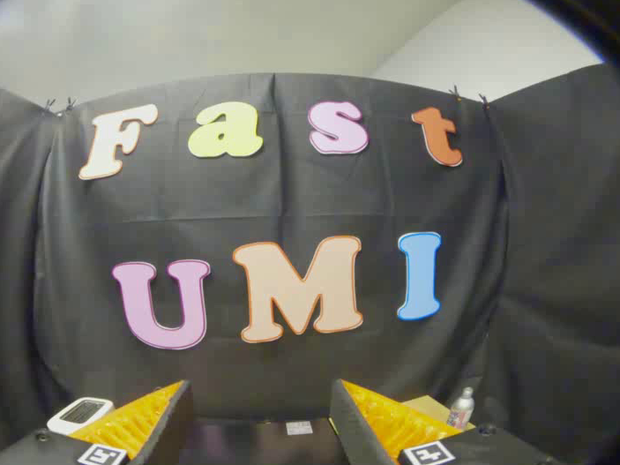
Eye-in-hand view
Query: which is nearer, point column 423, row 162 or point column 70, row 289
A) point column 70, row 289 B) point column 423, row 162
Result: A) point column 70, row 289
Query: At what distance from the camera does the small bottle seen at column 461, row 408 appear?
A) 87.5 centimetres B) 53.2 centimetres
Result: B) 53.2 centimetres
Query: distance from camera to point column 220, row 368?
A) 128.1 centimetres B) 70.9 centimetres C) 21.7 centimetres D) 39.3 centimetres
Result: B) 70.9 centimetres
